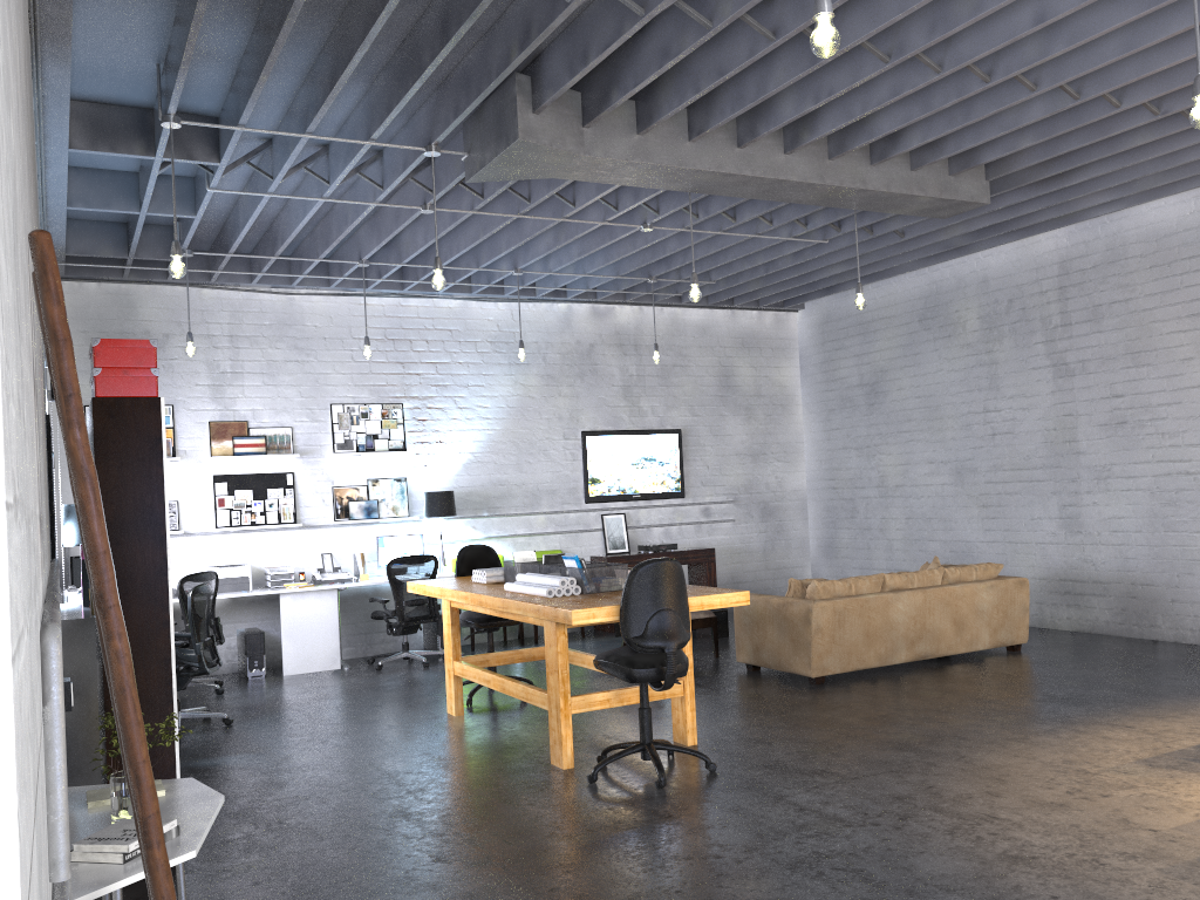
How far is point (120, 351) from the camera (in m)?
4.611
